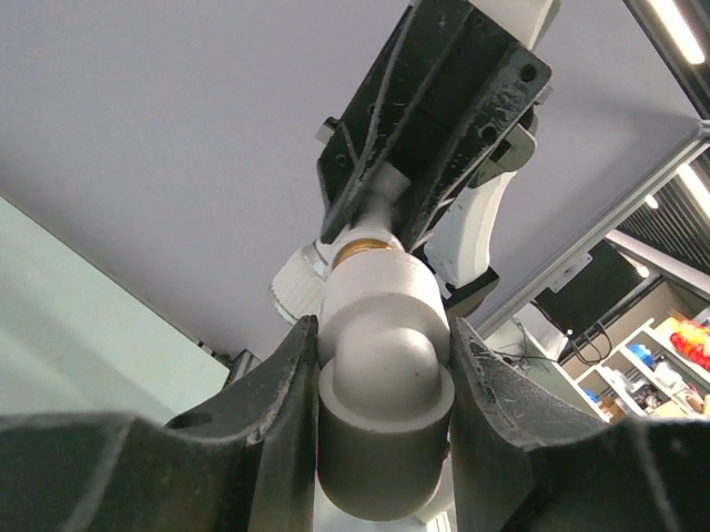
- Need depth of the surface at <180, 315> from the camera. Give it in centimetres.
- Approx. 94.3 cm.
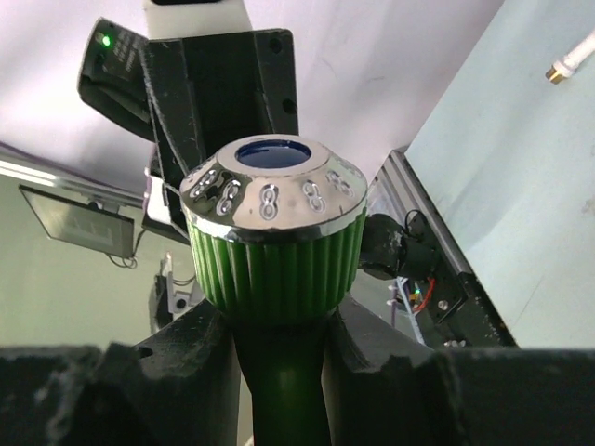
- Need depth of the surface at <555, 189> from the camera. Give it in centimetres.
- Approx. 48.8 cm.
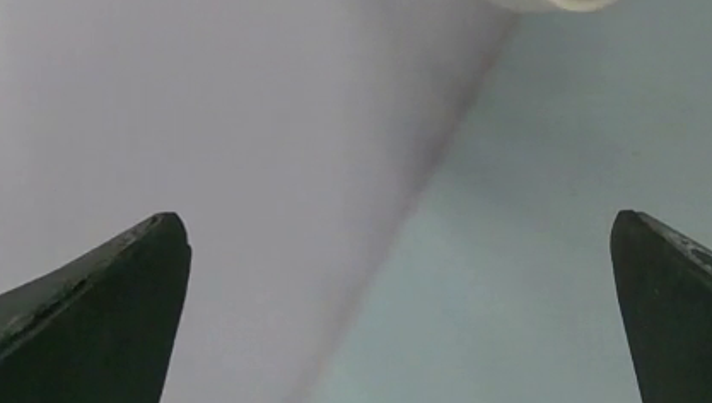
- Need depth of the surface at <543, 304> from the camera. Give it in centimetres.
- Approx. 62.6 cm.
